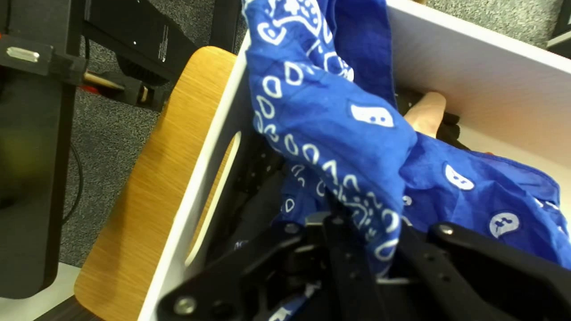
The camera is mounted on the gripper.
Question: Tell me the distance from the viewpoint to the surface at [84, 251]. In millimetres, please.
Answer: Around 1077 millimetres.

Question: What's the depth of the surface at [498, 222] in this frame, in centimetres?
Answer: Around 17.8 centimetres.

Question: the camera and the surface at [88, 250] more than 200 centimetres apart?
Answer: No.

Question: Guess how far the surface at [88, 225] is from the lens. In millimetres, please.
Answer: Around 1072 millimetres.

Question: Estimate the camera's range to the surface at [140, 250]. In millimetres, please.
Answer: Around 340 millimetres.

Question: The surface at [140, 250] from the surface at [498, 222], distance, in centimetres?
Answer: Around 31.8 centimetres.

